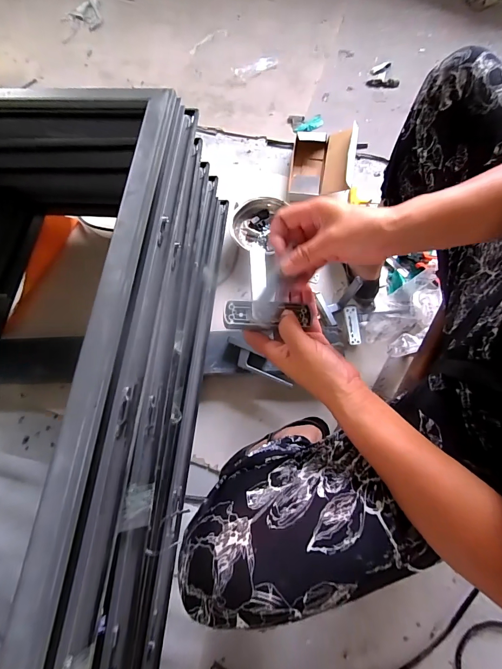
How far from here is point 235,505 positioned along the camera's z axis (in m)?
0.335

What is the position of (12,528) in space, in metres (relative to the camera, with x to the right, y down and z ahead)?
(-0.497, 0.403, 0.795)

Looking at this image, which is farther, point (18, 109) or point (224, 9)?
point (224, 9)

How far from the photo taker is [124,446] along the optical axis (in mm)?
471

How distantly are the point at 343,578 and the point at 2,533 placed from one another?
0.793 meters

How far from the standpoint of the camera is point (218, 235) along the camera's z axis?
0.901 metres

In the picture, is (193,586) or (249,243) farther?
(249,243)

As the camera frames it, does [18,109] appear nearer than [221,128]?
Yes

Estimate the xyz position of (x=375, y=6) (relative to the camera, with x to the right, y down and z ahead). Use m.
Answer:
(0.496, -1.306, 1.216)

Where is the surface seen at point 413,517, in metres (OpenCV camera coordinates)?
(0.155, 0.171, 0.326)

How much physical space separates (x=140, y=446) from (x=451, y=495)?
40.5 centimetres

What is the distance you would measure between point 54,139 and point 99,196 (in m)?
0.212

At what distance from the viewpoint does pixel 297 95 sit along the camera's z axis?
44.57 inches

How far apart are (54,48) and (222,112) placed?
0.757m

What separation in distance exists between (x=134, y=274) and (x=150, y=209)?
127 millimetres

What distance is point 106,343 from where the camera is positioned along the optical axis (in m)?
0.451

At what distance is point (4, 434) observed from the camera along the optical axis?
87.7cm

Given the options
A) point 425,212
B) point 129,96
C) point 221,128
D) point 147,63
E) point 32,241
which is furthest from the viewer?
point 147,63

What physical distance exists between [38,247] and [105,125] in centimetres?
50.8

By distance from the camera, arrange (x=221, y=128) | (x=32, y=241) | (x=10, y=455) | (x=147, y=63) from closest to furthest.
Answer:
(x=10, y=455)
(x=32, y=241)
(x=221, y=128)
(x=147, y=63)

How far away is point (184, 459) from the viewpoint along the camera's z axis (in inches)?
30.23

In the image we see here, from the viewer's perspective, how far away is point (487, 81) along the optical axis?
426 millimetres

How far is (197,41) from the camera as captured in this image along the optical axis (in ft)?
4.131
